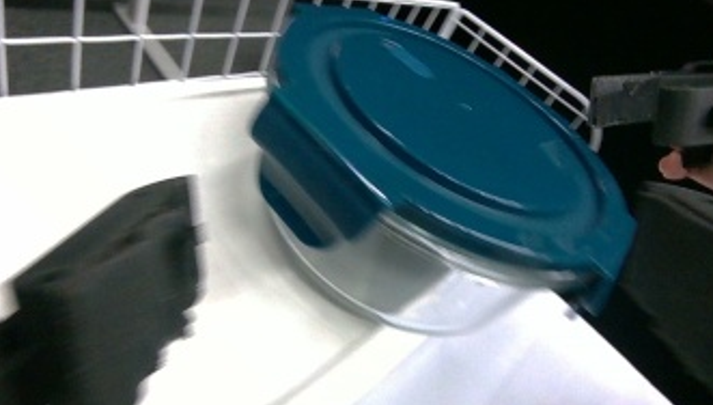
Of the spot at pixel 365,138 and the spot at pixel 386,341, which has the smaller depth? the spot at pixel 365,138
What is the distance between the camera and the spot at pixel 683,296? 7.6 centimetres
Determine the additional camera distance of the spot at pixel 408,393 over the spot at pixel 369,113. 24.7 centimetres
Taking 9 centimetres as the threshold, is the spot at pixel 50,171 beyond it from the camera? Yes or no? yes
Length of the straight line joining the spot at pixel 369,113 and the spot at pixel 365,138? 1.1 centimetres
What's the z-distance of the spot at pixel 296,54 from the camera? 15.9 centimetres
Please compute the straight-line distance between the spot at pixel 296,54 and the spot at pixel 683,296. 13.0 centimetres
